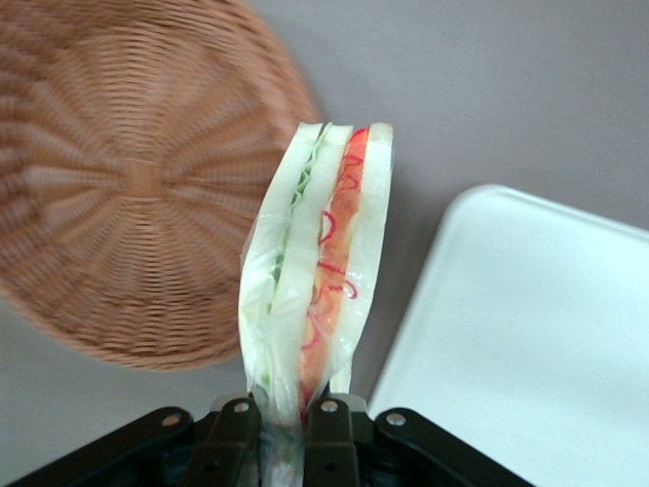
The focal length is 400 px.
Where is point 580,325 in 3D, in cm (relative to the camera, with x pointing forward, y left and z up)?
(31.4, -20.5, -6.5)

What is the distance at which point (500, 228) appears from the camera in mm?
301

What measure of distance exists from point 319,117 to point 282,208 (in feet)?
0.504

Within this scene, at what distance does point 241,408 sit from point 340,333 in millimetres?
41

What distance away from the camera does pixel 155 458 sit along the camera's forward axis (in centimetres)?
10.0

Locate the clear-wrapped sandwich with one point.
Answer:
(315, 265)

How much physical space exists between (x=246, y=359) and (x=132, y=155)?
238 millimetres

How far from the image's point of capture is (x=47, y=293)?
32.6 centimetres

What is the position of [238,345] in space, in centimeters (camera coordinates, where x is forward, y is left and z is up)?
(29.8, 6.4, -7.7)

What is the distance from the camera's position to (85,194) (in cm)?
32.4

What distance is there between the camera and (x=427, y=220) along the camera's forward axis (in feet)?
1.009

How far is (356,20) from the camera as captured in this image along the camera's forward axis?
274mm

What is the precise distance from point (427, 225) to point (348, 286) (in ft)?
0.594

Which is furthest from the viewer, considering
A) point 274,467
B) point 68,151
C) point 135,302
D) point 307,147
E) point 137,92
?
point 135,302

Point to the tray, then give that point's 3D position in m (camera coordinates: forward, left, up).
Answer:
(530, 335), at (0.322, -0.168, -0.075)

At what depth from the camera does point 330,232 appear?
15.3cm

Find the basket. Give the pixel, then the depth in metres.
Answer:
(120, 190), 0.319 metres

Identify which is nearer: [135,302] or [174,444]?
[174,444]

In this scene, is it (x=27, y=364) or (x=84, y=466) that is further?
(x=27, y=364)

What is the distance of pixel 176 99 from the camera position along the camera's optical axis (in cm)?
29.2
